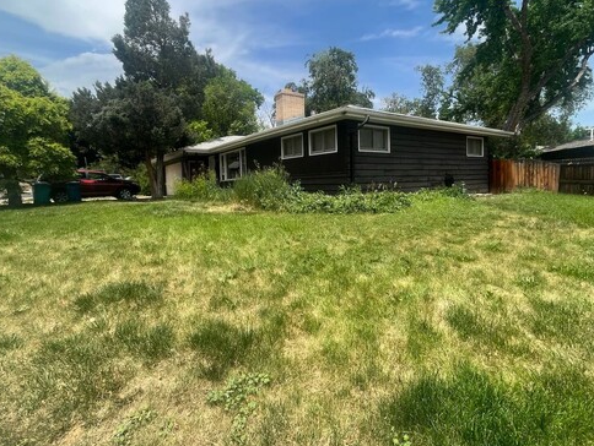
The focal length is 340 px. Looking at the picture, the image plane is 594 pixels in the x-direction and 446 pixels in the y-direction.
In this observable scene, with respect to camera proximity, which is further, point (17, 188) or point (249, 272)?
point (17, 188)

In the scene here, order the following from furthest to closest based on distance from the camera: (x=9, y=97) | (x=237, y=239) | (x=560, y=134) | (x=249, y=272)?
(x=560, y=134), (x=9, y=97), (x=237, y=239), (x=249, y=272)

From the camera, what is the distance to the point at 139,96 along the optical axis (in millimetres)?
18523

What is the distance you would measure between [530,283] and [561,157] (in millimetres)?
24458

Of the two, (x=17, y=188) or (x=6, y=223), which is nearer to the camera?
(x=6, y=223)

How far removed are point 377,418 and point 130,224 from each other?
769 centimetres

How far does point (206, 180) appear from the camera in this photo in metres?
15.6

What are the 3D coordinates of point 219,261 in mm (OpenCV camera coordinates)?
(-1046, 508, 4707)

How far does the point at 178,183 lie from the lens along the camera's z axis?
17.3 meters

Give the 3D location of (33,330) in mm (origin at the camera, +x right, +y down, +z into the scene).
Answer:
(-2292, 925, 3129)

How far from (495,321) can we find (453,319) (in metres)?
0.33

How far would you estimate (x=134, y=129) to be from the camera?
18675 mm

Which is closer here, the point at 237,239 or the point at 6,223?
the point at 237,239

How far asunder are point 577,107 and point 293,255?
42036 millimetres

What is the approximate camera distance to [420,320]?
289 centimetres

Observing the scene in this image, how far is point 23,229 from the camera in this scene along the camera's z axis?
8171 millimetres

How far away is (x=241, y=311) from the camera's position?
10.7 feet

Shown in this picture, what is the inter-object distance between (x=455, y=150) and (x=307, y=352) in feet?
47.0

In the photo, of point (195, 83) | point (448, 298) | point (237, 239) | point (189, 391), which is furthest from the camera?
point (195, 83)

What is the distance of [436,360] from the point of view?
2352 mm

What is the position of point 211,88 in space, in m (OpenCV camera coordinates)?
(-7.93, -12.63, 31.39)

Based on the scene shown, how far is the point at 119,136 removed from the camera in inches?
739

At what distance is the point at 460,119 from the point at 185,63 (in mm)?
22351
